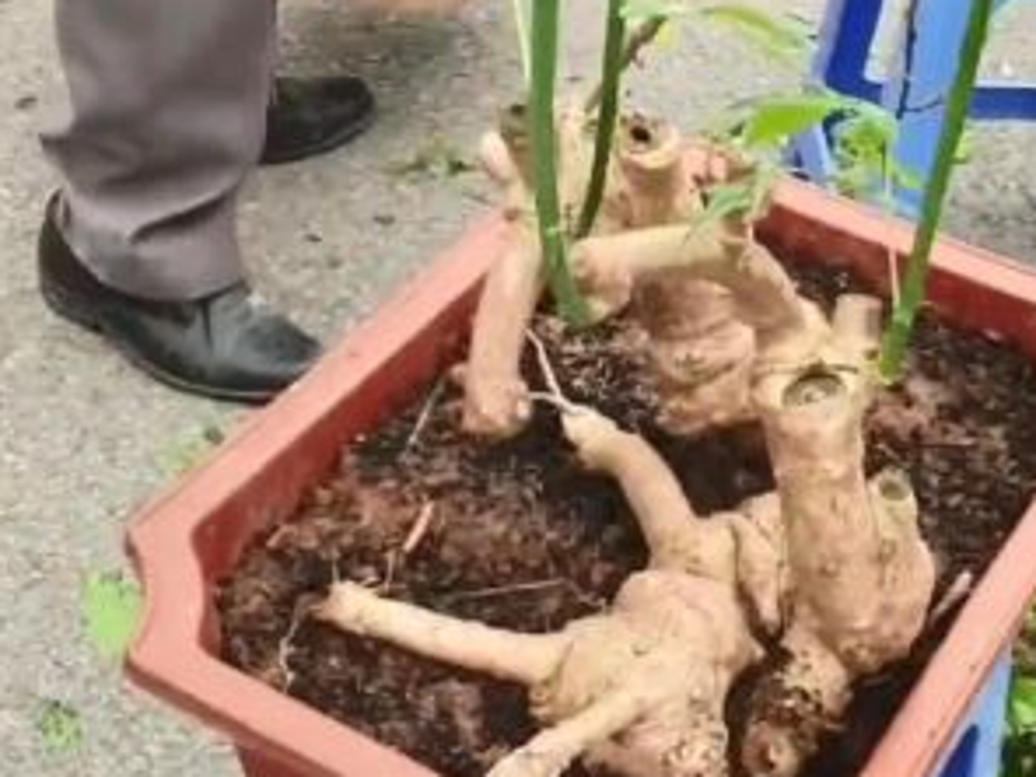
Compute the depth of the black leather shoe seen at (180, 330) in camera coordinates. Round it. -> Approximately 10 feet.
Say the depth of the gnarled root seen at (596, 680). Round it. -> Approximately 6 feet.
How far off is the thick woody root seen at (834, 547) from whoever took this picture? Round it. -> Approximately 6 feet.
